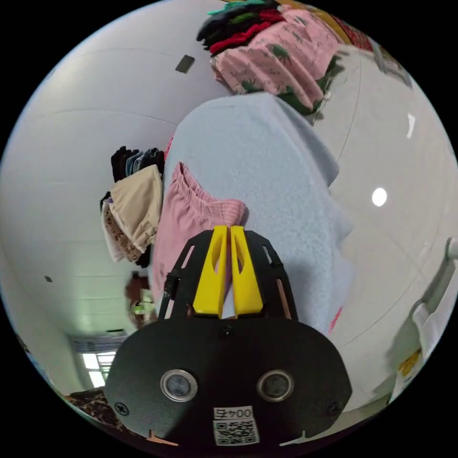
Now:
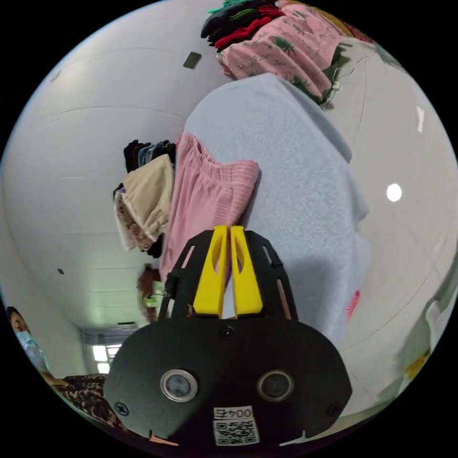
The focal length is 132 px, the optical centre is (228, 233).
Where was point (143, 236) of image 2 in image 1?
[132, 247]
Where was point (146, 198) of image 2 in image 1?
[134, 209]
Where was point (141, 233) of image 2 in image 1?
[130, 244]
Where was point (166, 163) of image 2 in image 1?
[154, 174]
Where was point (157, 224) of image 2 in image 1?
[145, 236]
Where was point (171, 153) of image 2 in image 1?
[159, 163]
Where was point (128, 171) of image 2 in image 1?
[115, 180]
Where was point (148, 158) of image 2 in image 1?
[136, 167]
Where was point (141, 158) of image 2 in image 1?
[129, 167]
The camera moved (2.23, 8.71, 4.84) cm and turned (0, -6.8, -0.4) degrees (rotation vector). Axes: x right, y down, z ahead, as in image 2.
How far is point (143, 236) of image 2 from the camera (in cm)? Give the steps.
Same point in image 1: (132, 247)
Lens distortion: too large to triangulate
Depth by eye ≈ 100.6 cm
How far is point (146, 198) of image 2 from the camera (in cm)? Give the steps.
Same point in image 1: (134, 209)
Lens distortion: too large to triangulate
Depth by eye ≈ 89.2 cm
